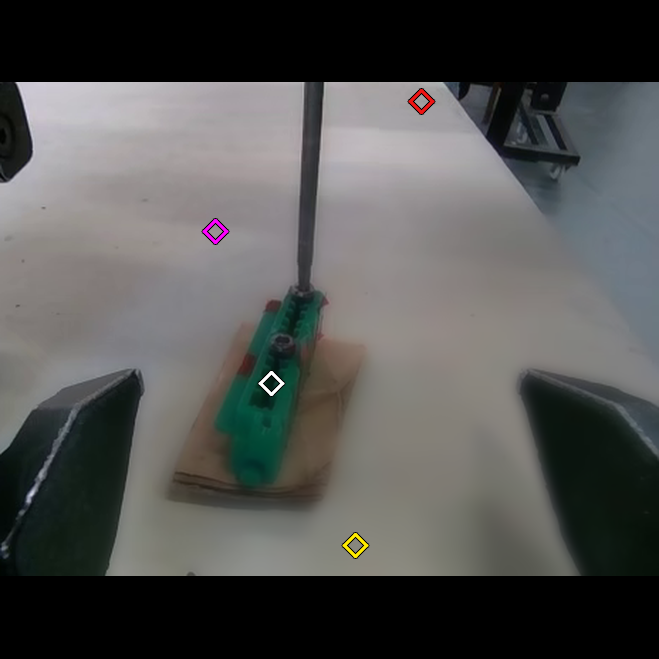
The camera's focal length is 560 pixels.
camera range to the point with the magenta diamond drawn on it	18 cm.
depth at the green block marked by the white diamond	11 cm.
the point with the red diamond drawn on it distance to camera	30 cm.
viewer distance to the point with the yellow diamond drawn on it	10 cm.
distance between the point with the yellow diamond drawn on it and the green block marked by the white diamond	3 cm.
